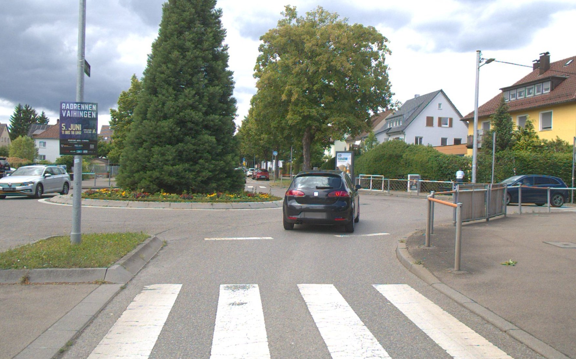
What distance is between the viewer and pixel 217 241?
35.0 ft

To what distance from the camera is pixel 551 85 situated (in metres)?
42.9

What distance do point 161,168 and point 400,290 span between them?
16668 millimetres

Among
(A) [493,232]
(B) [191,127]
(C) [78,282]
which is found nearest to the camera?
(C) [78,282]

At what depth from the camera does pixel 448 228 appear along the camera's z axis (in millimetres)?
12539

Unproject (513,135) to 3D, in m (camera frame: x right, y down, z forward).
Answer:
(15.90, -2.99, 37.07)

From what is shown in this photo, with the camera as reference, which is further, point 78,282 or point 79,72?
point 79,72

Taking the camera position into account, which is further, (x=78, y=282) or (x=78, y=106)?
(x=78, y=106)

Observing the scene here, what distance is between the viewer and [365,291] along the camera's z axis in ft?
22.0

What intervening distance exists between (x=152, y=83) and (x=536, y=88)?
39.0m

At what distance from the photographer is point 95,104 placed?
8688 millimetres

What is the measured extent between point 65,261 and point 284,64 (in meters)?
37.3

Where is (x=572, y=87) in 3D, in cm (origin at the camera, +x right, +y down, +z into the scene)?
(2181, -671, 4028)

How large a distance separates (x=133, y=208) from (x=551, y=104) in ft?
113

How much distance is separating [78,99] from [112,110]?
4297cm

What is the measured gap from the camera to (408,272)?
787 cm

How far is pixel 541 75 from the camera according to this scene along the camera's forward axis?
4809 cm

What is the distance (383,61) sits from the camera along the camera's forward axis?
51403mm

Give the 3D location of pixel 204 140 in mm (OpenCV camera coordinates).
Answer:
(-3513, -1554, 21950)

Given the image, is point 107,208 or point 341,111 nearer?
point 107,208

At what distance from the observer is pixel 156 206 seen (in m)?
18.7

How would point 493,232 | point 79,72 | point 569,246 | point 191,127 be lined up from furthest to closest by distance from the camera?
point 191,127, point 493,232, point 569,246, point 79,72

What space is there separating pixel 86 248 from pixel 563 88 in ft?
139
